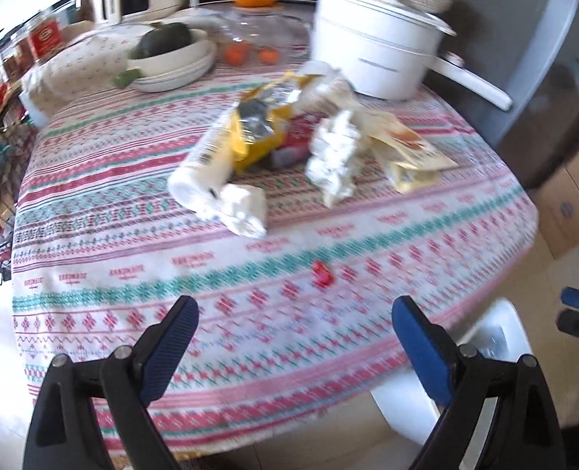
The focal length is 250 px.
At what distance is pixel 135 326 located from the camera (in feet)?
0.60

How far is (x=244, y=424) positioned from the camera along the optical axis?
167 millimetres

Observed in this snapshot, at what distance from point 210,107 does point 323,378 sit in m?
0.38

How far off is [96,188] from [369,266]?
0.33 metres

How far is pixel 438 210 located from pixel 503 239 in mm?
124

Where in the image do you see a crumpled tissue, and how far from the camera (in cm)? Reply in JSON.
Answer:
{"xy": [244, 208], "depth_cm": 21.2}

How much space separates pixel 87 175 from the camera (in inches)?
9.95

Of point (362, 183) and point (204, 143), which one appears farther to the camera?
point (362, 183)

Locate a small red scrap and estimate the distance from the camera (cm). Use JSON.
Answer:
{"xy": [323, 274], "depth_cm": 23.1}

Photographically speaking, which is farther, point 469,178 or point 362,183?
point 469,178

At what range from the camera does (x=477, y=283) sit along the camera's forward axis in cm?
23.9

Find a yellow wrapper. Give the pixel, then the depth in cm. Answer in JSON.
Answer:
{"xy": [256, 130], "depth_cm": 21.0}

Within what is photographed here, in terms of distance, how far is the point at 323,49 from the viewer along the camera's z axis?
338 mm

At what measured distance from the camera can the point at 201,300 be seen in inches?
8.09

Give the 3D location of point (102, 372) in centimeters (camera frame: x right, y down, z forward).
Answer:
(-6.1, 4.5, 5.6)

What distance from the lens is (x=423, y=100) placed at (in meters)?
0.41

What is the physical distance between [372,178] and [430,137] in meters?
0.17

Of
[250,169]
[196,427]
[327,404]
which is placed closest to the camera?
[196,427]

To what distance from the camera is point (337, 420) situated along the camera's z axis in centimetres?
41.6

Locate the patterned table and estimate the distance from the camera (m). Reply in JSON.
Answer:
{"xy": [346, 235], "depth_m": 0.254}

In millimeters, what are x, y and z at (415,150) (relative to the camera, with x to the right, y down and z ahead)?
(159, -107, 277)
